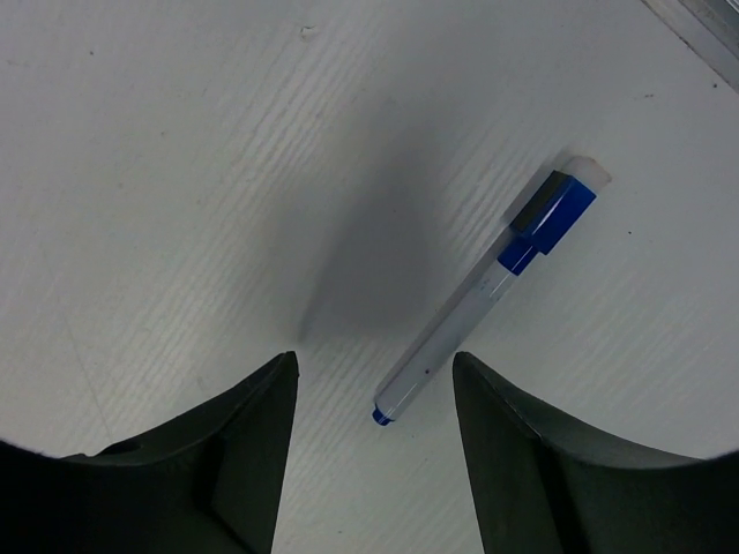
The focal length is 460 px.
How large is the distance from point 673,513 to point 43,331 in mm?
183

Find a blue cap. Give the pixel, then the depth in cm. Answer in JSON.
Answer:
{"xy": [552, 214], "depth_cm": 13.9}

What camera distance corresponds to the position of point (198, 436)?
79 millimetres

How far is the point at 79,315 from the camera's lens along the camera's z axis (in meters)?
0.154

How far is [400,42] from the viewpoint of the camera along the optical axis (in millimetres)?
132

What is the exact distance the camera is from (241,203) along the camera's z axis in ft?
0.474

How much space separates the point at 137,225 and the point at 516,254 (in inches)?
4.83

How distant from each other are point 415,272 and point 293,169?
0.169ft

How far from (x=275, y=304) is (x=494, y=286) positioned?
75mm

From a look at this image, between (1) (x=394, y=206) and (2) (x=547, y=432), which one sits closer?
(2) (x=547, y=432)

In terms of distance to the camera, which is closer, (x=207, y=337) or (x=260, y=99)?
(x=260, y=99)

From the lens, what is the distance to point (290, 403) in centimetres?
13.6

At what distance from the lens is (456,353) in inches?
6.03

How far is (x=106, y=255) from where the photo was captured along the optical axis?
0.486ft

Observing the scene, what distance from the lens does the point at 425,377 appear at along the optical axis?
0.540 feet

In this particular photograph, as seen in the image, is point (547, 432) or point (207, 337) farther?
point (207, 337)

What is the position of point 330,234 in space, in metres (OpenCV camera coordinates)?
(-0.016, -0.016, 0.148)

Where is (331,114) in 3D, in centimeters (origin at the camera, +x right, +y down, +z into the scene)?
(-1.4, -5.1, 13.7)
